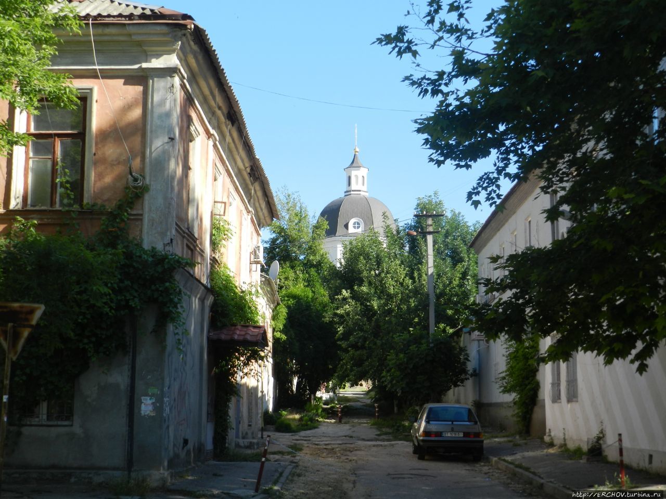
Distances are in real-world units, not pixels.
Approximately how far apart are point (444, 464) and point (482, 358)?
1601 cm

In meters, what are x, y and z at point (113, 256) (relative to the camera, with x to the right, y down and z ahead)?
(-3.42, 0.11, 12.28)

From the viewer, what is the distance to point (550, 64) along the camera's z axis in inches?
400

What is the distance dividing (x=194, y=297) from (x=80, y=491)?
4837 millimetres

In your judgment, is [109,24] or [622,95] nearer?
[622,95]

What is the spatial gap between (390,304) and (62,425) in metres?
31.1

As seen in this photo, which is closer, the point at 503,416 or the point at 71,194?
the point at 71,194

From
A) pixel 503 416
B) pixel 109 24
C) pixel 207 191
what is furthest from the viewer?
pixel 503 416

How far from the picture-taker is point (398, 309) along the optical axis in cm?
4272

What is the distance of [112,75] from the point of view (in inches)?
547

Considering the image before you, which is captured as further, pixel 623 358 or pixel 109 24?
pixel 109 24

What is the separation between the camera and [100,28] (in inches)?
534

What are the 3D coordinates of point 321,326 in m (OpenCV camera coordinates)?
(-0.71, 4.85, 49.84)

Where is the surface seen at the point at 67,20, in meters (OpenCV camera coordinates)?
(-3.63, -3.13, 10.76)

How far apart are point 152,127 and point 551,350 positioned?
24.9 ft

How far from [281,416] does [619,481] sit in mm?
26508

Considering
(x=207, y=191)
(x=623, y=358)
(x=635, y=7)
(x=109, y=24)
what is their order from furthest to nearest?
(x=207, y=191) > (x=109, y=24) > (x=623, y=358) > (x=635, y=7)

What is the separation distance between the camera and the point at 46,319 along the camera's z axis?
11648 millimetres

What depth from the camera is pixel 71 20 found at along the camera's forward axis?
1077 centimetres

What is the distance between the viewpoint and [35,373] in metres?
12.5

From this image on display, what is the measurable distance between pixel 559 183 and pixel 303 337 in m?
37.9

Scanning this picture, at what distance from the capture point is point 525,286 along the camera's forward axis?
12.0 m

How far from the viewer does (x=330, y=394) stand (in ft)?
232
